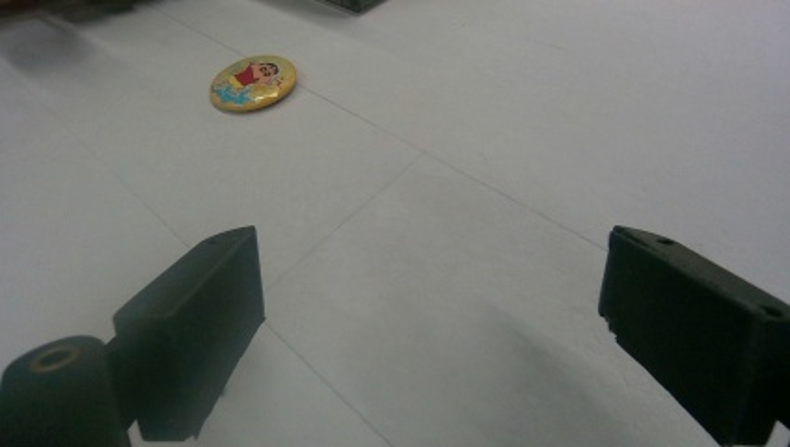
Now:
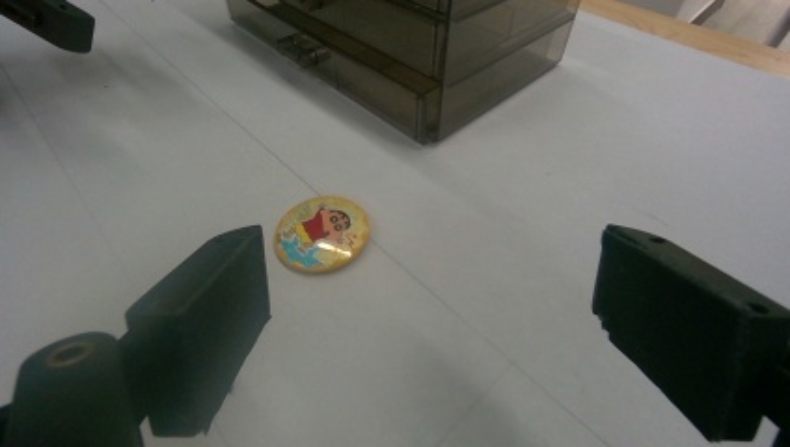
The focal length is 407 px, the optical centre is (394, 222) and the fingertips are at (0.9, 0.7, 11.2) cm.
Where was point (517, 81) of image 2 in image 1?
out of view
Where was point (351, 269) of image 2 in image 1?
[280, 105]
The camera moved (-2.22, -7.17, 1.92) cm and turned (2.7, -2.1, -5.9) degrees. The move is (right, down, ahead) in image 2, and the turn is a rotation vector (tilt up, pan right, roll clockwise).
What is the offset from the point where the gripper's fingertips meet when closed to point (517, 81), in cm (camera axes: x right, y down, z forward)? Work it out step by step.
Same point in image 1: out of view, so can't triangulate
Depth ≈ 25.7 cm
Right of the camera = (x − centre x) × depth / focal length = (517 − 394) × 25.7 / 407 = 7.8 cm
Down from the camera = (y − centre y) × depth / focal length = (81 − 222) × 25.7 / 407 = -8.9 cm
Offset = (right, down, depth) − fingertips = (7.8, -8.9, 25.7) − (0.9, 0.7, 11.2) = (6.9, -9.6, 14.5) cm
Between the fingers? no
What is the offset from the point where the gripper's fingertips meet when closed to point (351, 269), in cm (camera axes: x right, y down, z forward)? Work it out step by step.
Same point in image 1: (280, 105)
Lens distortion: small
With the camera's turn undone = (280, 105) rotated by (-2.7, 2.1, 5.9) degrees = (309, 116)
Parallax in y = 116 − 269 = -153 px
Pixels from centre = 116 − 222 = -106 px
Depth = (focal length × move down − pixels from centre × move ahead) / parallax = (407 × (-7.17) − (-106) × 1.92) / (-153) = (-2918.19 − (-203.52)) / (-153) = -2714.67 / (-153) = 17.7 cm
Right of the camera = (x − centre x) × depth / focal length = (351 − 394) × 17.7 / 407 = -1.9 cm
Down from the camera = (y − centre y) × depth / focal length = (269 − 222) × 17.7 / 407 = 2.0 cm
Offset = (right, down, depth) − fingertips = (-1.9, 2.0, 17.7) − (0.9, 0.7, 11.2) = (-2.8, 1.3, 6.5) cm
Between the fingers? no
